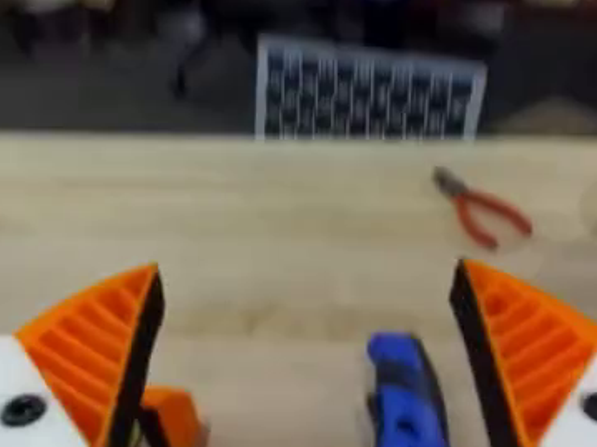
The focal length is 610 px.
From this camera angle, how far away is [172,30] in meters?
3.439

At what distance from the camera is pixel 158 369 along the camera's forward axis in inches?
19.34

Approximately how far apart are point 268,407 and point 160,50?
308.0 centimetres

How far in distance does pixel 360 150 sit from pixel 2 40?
336.7 cm

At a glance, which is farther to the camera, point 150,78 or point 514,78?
point 150,78

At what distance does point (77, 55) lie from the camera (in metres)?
3.250

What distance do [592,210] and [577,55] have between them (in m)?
2.625

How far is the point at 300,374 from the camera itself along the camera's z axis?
0.481 m

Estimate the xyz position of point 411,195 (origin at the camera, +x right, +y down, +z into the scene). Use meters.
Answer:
(0.122, -0.030, 0.658)

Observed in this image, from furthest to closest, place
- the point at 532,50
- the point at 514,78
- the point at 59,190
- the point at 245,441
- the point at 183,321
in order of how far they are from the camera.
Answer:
the point at 532,50 > the point at 514,78 > the point at 59,190 > the point at 183,321 > the point at 245,441

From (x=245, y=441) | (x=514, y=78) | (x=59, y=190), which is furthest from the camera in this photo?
(x=514, y=78)

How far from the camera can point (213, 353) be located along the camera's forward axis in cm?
50.1

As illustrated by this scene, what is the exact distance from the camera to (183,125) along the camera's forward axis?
2643 millimetres

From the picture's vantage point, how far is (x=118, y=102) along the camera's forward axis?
9.298 feet

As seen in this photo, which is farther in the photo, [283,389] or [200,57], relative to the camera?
[200,57]

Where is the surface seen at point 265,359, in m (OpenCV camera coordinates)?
(-0.027, 0.112, 0.494)

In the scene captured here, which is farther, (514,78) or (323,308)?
(514,78)

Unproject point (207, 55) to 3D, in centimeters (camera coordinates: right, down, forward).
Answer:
(-47.4, -86.9, 317.8)

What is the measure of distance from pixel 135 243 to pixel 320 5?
2.124 metres

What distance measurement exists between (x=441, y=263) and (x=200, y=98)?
7.895 ft

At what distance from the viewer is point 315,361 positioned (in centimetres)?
49.1

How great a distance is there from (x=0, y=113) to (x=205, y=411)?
9.015 feet

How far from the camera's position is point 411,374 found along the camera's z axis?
0.433m
